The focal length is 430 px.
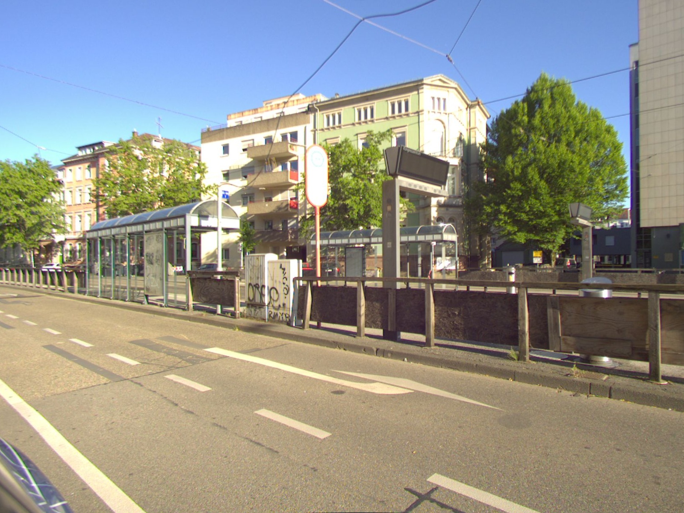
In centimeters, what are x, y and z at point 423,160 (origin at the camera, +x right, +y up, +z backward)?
(144, 164, -745)

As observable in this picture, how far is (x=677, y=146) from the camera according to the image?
31.1 metres

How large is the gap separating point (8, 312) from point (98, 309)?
2612 millimetres

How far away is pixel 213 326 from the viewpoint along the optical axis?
31.9 feet

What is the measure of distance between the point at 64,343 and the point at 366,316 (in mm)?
5596

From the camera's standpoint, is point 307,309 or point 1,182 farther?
point 1,182

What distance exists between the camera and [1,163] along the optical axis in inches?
2182

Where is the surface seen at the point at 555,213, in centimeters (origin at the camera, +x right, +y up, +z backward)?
(1466, 290, -2861)

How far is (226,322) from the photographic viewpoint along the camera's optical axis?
31.2ft

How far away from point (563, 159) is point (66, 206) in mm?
64378

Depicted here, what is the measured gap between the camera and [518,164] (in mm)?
29609

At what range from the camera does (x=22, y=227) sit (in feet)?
187

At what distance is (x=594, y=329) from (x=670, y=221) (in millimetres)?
34626

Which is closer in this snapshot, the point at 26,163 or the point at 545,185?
the point at 545,185

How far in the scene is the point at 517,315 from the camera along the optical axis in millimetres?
5511

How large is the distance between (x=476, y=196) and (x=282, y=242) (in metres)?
18.4

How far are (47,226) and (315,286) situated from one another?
61393 millimetres

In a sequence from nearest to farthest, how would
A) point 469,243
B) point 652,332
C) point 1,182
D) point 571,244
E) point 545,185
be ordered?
1. point 652,332
2. point 545,185
3. point 469,243
4. point 1,182
5. point 571,244

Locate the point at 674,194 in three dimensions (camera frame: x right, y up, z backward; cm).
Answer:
(2526, 456, -3118)

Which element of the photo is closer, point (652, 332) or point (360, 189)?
point (652, 332)

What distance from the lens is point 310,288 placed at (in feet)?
27.5

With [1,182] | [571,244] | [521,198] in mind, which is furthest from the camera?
[571,244]

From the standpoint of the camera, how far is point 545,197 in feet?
92.1
